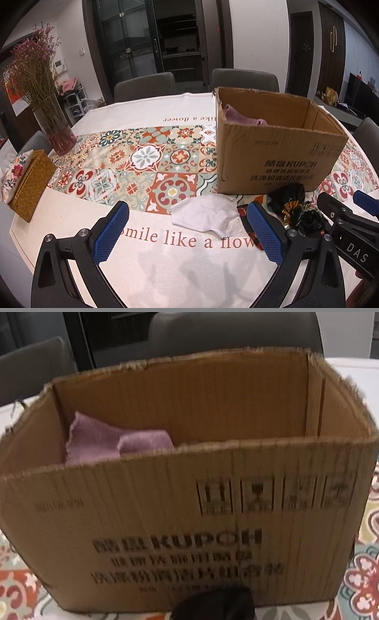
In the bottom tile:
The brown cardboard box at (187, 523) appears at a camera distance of 187 mm.
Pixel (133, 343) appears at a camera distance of 3446 mm.
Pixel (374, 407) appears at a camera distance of 483 mm.
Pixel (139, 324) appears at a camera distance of 3305 mm.
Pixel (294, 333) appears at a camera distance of 679 mm.
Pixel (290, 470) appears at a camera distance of 160 mm.
